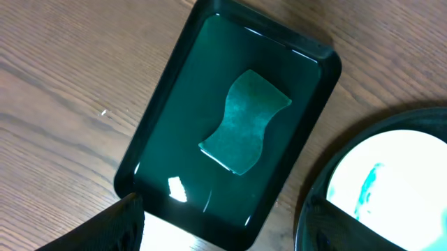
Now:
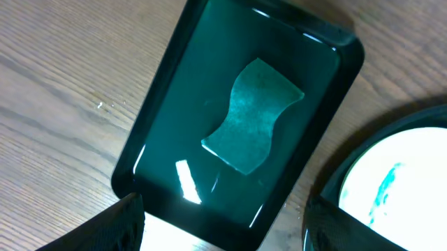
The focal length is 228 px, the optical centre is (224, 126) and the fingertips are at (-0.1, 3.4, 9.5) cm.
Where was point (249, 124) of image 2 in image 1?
[243, 128]
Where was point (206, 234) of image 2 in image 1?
[203, 233]
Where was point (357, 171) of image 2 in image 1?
[341, 171]
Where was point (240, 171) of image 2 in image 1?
[234, 172]
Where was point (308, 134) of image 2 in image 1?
[296, 137]
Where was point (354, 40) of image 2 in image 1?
[332, 54]
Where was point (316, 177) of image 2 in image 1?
[304, 178]
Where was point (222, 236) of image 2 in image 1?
[218, 234]
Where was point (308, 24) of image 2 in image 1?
[294, 41]
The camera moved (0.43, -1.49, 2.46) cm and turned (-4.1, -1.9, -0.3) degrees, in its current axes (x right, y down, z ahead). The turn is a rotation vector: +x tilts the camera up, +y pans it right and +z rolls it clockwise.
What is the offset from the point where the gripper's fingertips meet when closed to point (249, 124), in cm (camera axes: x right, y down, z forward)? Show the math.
In image 1: (243, 128)
Lens distortion: small
With the camera's turn undone = (243, 128) rotated by (4.1, 1.9, 0.3) degrees = (251, 112)
Shift in y = 112 - 124 = -12 px
Pixels from centre = 112 - 126 = -14 px
Depth = (focal length * move down - pixels from centre * move ahead) / shift = (228 * (-1.49) - (-14) * 2.46) / (-12) = (-339.72 - (-34.44)) / (-12) = -305.28 / (-12) = 25.4 cm
Right of the camera = (x - centre x) * depth / focal length = (249 - 224) * 25.4 / 228 = 2.8 cm
Down from the camera = (y - centre y) * depth / focal length = (124 - 126) * 25.4 / 228 = -0.2 cm
From the fingertips = (right, down, depth) - fingertips = (2.8, -0.2, 25.4) - (-0.1, 3.4, 9.5) = (2.9, -3.6, 15.9) cm
Is that point where the fingertips would close? no
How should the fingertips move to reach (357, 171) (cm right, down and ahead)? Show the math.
In image 1: (341, 171)
Lens distortion: small
With the camera's turn undone = (341, 171) rotated by (4.1, 1.9, 0.3) degrees = (349, 156)
Shift in y = 156 - 171 = -15 px
Pixels from centre = 156 - 126 = 30 px
Depth = (focal length * move down - pixels from centre * move ahead) / shift = (228 * (-1.49) - 30 * 2.46) / (-15) = (-339.72 - 73.8) / (-15) = -413.52 / (-15) = 27.6 cm
Right of the camera ~ 16.3 cm
Down from the camera ~ 5.6 cm
From the fingertips = (right, down, depth) - fingertips = (16.3, 5.6, 27.6) - (-0.1, 3.4, 9.5) = (16.4, 2.2, 18.1) cm
Is that point where the fingertips would close? no
